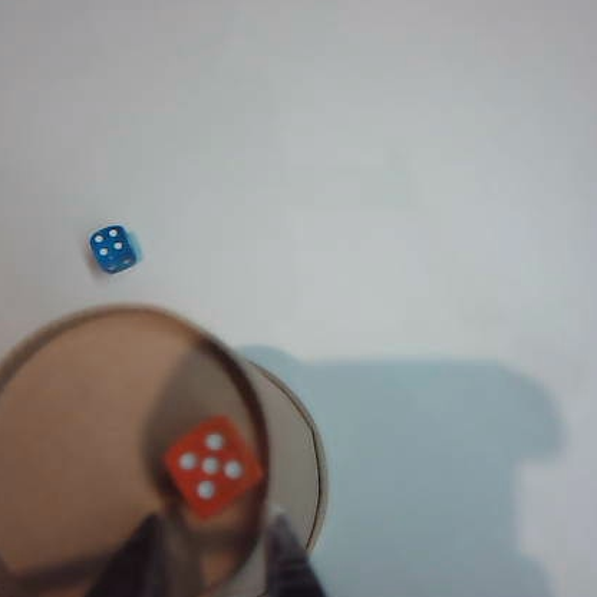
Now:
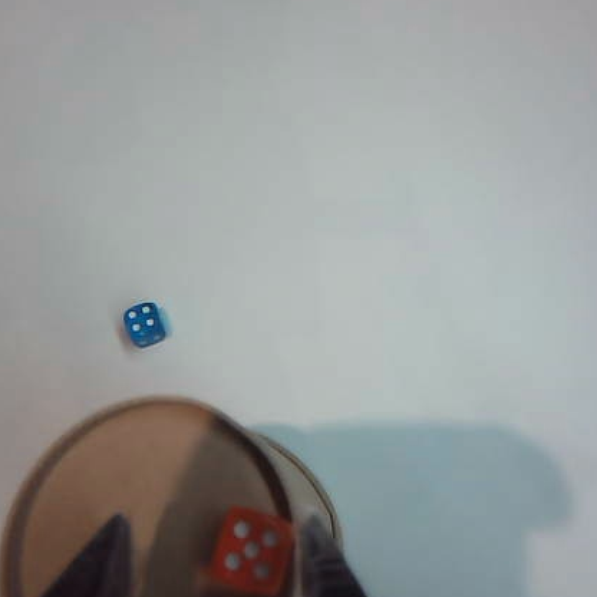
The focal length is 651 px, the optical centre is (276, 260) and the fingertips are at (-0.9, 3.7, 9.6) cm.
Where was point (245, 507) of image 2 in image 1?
[214, 416]
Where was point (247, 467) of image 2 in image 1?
[218, 375]
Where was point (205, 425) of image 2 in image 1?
[173, 335]
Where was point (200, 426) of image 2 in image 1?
[167, 336]
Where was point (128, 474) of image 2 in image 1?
[91, 383]
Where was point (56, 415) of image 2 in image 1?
[16, 329]
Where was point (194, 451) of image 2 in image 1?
[161, 361]
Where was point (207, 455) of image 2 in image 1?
[175, 365]
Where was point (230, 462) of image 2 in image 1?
[199, 372]
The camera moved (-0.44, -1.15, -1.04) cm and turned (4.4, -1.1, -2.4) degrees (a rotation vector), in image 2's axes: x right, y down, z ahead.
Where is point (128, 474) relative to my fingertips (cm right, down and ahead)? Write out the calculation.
Same point in image 1: (91, 383)
Lens distortion: small
Corrected for the turn = (91, 383) rotated by (-4.4, 1.1, 2.4) degrees = (95, 427)
Shift in y = 427 - 474 = -47 px
Pixels from centre = 427 - 260 = 167 px
Depth = (focal length · move down - pixels from centre · move ahead) / shift = (651 · (-1.15) - 167 · (-1.04)) / (-47) = (-748.65 - (-173.68)) / (-47) = -574.97 / (-47) = 12.2 cm
Right of the camera = (x - centre x) · depth / focal length = (128 - 276) · 12.2 / 651 = -2.8 cm
Down from the camera = (y - centre y) · depth / focal length = (474 - 260) · 12.2 / 651 = 4.0 cm
From the fingertips = (right, down, depth) - fingertips = (-2.8, 4.0, 12.2) - (-0.9, 3.7, 9.6) = (-1.9, 0.3, 2.6) cm
Between the fingers? no
